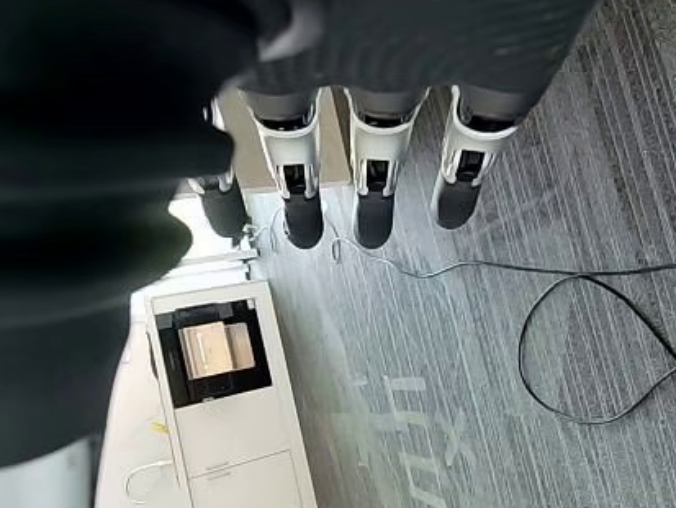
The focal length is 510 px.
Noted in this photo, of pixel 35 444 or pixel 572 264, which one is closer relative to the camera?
pixel 35 444

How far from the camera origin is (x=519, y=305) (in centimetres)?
120.4

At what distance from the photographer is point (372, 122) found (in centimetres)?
14.8

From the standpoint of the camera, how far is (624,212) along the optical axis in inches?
36.13

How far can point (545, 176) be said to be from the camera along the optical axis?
1082 millimetres

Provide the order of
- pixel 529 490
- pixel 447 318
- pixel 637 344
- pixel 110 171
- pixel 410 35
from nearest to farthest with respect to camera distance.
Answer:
pixel 110 171 → pixel 410 35 → pixel 637 344 → pixel 529 490 → pixel 447 318

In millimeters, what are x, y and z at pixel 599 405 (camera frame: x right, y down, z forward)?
(518, 303, 1008)

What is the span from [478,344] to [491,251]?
266 mm

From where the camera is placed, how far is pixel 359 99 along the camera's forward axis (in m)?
0.138

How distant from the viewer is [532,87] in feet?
0.347

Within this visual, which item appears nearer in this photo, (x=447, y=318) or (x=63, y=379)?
(x=63, y=379)

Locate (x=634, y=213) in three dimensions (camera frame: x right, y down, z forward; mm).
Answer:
(504, -65, 904)

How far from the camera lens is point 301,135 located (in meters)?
0.144

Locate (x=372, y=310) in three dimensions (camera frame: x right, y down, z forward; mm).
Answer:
(132, 229, 2005)

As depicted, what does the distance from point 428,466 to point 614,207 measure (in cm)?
116.2

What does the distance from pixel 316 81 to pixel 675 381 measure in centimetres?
97.8

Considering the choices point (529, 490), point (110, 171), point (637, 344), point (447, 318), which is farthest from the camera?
point (447, 318)

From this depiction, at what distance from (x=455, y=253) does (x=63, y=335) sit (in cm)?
140.8

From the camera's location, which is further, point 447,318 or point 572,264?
point 447,318

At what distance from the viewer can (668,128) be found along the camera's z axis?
835 mm

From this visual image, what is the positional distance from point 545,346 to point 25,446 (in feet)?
3.921

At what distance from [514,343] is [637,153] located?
0.519m

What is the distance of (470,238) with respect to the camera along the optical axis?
1.349m
